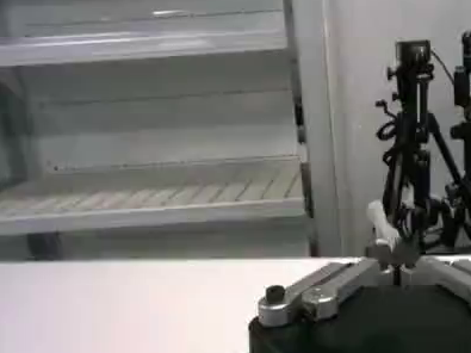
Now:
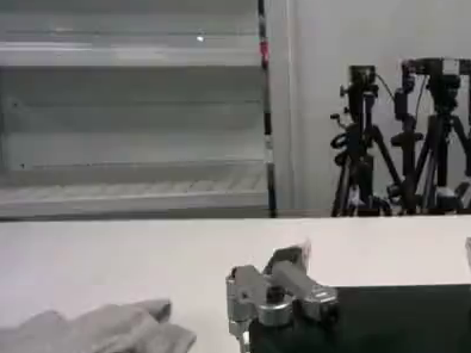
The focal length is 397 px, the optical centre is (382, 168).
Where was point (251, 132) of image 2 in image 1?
[282, 125]
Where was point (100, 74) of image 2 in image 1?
[122, 67]
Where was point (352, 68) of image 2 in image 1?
[401, 45]
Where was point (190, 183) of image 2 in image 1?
[219, 187]
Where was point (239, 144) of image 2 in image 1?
[274, 138]
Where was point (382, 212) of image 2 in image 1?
[440, 217]
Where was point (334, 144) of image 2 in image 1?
[380, 135]
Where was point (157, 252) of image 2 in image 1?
[148, 323]
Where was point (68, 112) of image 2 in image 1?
[94, 110]
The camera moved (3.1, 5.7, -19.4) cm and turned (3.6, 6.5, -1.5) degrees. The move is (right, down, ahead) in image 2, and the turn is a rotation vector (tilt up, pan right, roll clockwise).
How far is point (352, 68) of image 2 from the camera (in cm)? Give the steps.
Same point in image 1: (401, 45)
Lens distortion: small
Without the rotation = (401, 45) rotated by (-3.6, -6.5, 1.5) degrees = (359, 72)
Parallax in x = 359 - 352 = 7 px, too small to triangulate
Depth ≈ 110.3 cm
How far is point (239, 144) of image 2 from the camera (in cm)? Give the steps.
Same point in image 1: (274, 138)
Lens distortion: small
Without the rotation = (274, 138) rotated by (-3.6, -6.5, 1.5) degrees = (225, 159)
Parallax in y = 159 - 144 = 15 px
Pixels from centre = 159 - 168 = -9 px
Depth = (focal length × move down - pixels from centre × move ahead) / parallax = (397 × 5.7 - (-9) × (-19.4)) / 15 = (2262.9 - 174.6) / 15 = 2088.3 / 15 = 139.2 cm
